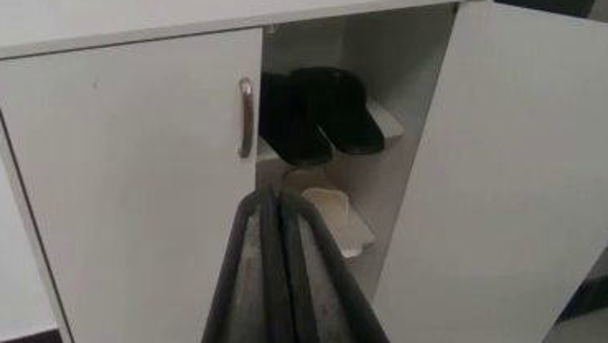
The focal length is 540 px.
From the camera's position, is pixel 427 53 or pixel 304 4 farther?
pixel 427 53

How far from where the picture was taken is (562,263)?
0.696 metres

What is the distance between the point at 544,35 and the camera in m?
0.556

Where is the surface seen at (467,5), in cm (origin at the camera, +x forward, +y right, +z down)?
(57.1, 15.5, -15.9)

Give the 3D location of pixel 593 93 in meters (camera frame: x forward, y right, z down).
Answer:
(0.571, 0.275, -0.073)

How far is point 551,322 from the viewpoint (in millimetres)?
745

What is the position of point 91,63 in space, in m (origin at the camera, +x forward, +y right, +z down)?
(0.418, -0.168, -0.085)

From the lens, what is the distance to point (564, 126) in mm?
601

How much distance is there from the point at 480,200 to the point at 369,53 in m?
0.249

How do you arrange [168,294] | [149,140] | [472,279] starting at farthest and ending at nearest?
[472,279] → [168,294] → [149,140]

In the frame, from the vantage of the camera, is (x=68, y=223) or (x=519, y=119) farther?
(x=519, y=119)

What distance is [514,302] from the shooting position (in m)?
0.753

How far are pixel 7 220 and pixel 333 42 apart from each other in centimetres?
55.4

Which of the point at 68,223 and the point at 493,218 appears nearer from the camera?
the point at 68,223

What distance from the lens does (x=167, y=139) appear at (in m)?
0.489

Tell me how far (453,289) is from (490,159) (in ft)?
0.713

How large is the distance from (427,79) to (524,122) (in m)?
0.115

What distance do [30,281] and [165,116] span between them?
0.538 m

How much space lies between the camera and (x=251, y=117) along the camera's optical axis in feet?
1.664

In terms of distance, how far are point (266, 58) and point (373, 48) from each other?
0.147 m

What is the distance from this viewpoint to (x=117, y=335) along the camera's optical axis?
61.1cm

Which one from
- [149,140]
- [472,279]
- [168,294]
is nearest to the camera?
[149,140]

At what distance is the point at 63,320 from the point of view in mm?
548
